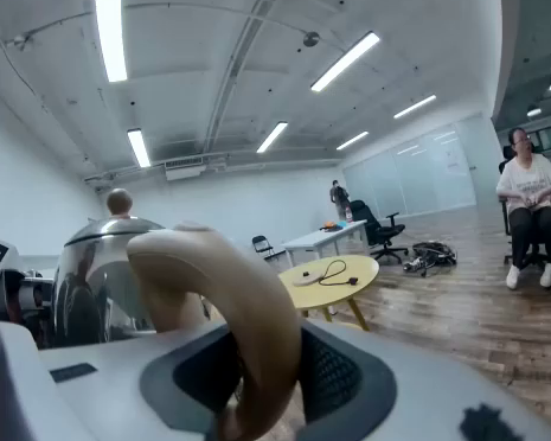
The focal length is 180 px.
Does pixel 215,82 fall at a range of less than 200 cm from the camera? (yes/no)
No
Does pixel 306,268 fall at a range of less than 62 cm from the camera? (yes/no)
No
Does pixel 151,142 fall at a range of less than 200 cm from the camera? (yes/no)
No
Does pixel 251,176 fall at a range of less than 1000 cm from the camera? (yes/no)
Yes
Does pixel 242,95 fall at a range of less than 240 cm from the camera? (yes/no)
No
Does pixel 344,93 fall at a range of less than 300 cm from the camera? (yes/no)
No
